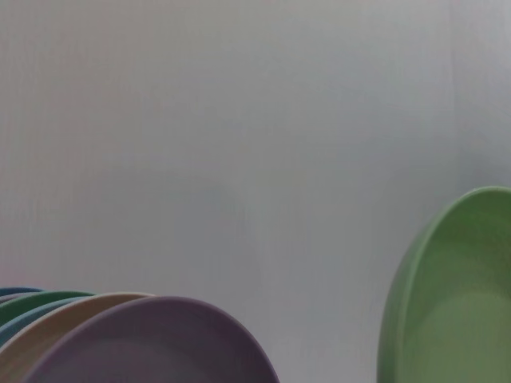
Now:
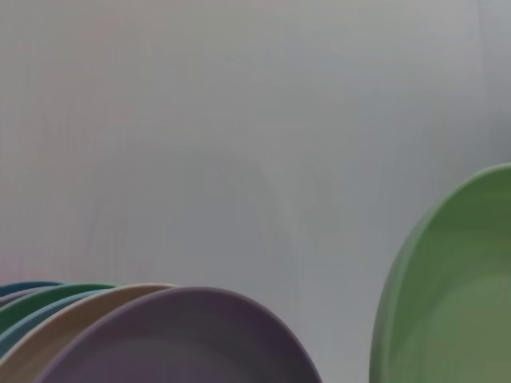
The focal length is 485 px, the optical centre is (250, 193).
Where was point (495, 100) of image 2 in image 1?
[457, 144]
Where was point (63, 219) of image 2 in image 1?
[50, 230]
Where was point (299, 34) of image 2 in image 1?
[280, 74]
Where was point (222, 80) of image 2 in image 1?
[207, 111]
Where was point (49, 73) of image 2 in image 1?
[48, 95]
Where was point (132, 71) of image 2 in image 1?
[124, 98]
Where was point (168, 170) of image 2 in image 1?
[152, 191]
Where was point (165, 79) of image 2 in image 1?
[155, 107]
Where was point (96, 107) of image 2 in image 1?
[89, 129]
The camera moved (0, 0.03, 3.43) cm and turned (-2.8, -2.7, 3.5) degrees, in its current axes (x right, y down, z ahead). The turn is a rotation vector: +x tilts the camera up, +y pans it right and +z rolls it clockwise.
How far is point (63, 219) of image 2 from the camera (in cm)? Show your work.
Same point in image 1: (50, 230)
Lens distortion: small
Corrected for the turn = (50, 230) rotated by (2.8, 2.7, -3.5) degrees = (79, 217)
Disparity in x = 79 - 63 = 16 px
Pixels from centre = 79 - 250 = -171 px
Depth = (focal length * move right - pixels from centre * move ahead) / disparity = (485 * 0 - (-171) * 3.43) / 16 = (0 - (-586.53)) / 16 = 586.53 / 16 = 36.7 cm
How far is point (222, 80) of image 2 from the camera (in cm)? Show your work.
Same point in image 1: (207, 111)
Lens distortion: small
Corrected for the turn = (207, 111) rotated by (2.8, 2.7, -3.5) degrees = (224, 89)
Disparity in y = 89 - 80 = 9 px, too small to triangulate
Depth ≈ 44.3 cm
